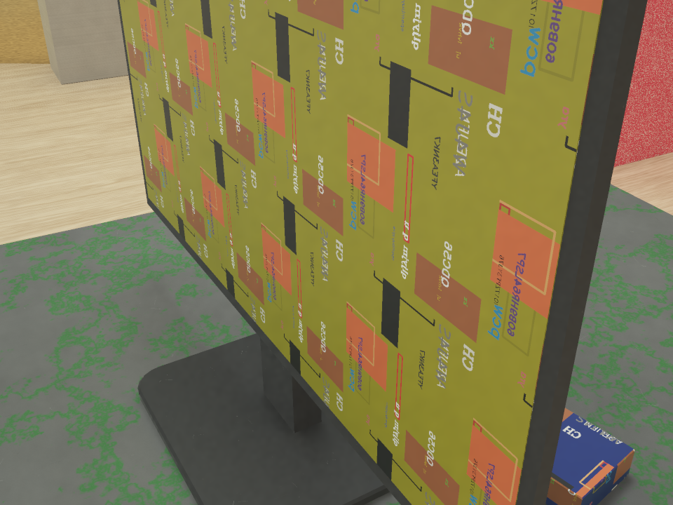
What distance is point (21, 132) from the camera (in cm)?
293.8

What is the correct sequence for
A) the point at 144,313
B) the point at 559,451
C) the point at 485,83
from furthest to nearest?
the point at 144,313 > the point at 559,451 > the point at 485,83

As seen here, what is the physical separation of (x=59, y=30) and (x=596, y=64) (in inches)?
138.80

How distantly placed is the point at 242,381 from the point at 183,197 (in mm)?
169

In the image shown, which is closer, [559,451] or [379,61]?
[379,61]

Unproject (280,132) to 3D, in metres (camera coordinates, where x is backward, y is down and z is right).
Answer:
(-0.436, -0.071, -0.033)

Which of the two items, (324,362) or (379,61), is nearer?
(379,61)

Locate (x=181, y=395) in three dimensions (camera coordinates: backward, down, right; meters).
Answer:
(-0.626, 0.121, -0.131)

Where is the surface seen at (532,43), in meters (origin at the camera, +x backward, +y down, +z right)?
(-0.246, -0.069, 0.065)

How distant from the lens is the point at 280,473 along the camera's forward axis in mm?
551

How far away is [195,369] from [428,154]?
406mm

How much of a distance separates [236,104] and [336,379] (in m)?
0.189

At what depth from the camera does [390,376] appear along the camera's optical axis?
396mm

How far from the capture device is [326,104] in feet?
1.243

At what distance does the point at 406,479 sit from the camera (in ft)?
1.355

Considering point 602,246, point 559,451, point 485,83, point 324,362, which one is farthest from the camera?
point 602,246

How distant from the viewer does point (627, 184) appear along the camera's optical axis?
250.3cm

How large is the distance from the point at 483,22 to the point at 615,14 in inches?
2.26

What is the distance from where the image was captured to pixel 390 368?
1.295 feet

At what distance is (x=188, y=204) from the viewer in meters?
0.638

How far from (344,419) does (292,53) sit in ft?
0.740

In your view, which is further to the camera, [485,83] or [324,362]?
[324,362]

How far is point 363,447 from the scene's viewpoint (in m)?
0.453
